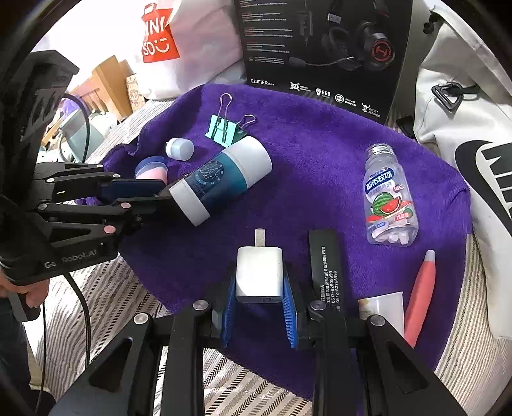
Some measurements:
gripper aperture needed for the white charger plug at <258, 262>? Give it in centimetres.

From the image, the width of the white charger plug at <258, 262> is estimated at 2.5 centimetres.

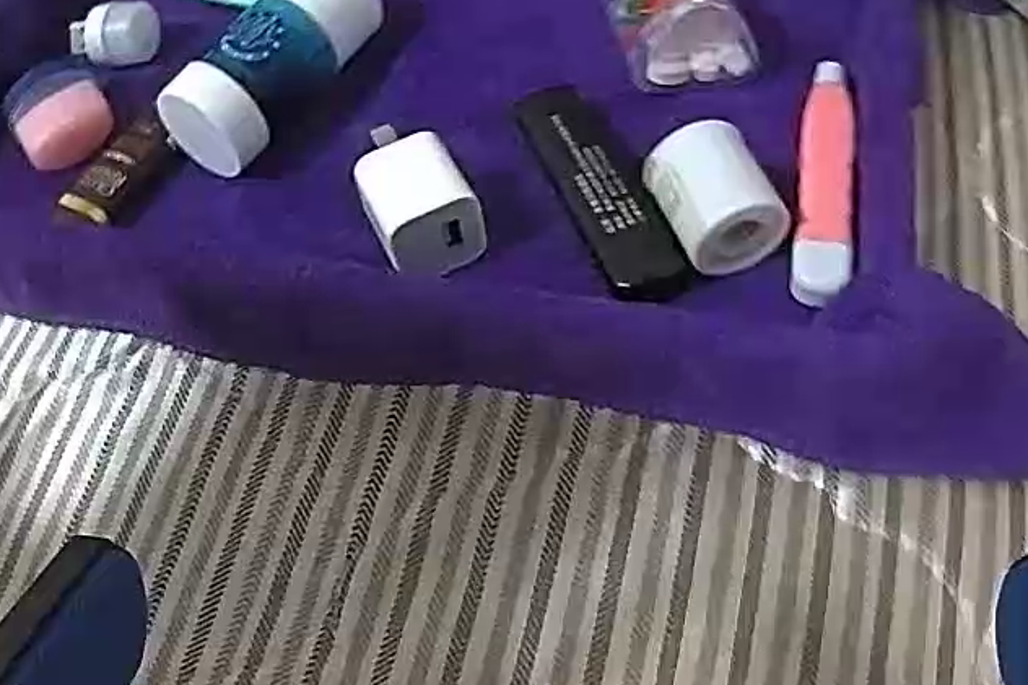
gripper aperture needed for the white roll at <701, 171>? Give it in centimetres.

From the image, the width of the white roll at <701, 171> is estimated at 2.7 centimetres.

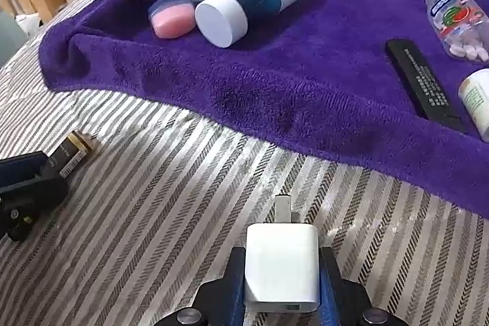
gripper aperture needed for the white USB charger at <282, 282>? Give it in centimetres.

From the image, the width of the white USB charger at <282, 282> is estimated at 2.4 centimetres.

